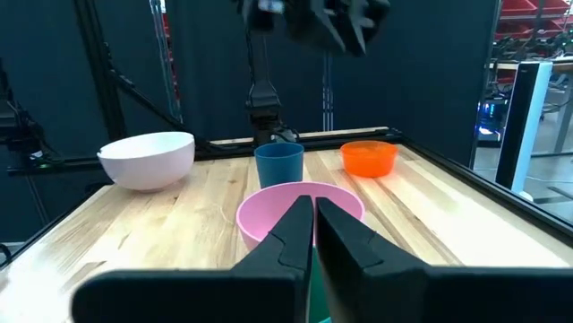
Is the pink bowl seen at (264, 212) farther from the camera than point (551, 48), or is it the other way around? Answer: Point (551, 48), it's more distant.
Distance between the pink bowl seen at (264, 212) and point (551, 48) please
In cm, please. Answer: Looks like 403.9 cm.
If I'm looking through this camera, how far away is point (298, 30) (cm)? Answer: Looks like 33.2 cm.
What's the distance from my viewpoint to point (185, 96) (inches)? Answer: Maybe 64.0 in.
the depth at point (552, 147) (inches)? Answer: 116.3 in or so.
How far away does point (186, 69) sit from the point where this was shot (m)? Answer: Approximately 1.573 m.
